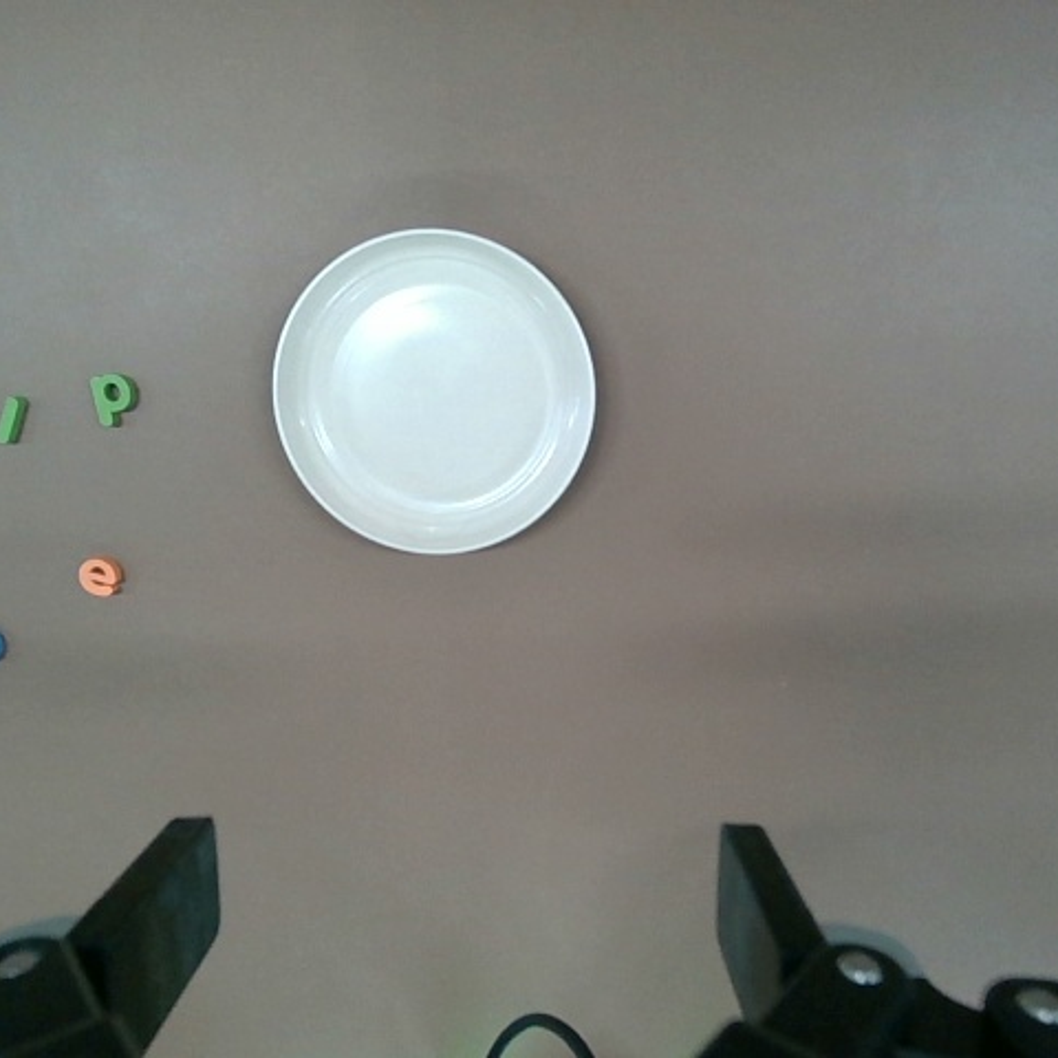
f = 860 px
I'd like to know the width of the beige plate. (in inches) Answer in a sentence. Side to side, the width of the beige plate is about 7.9 in.
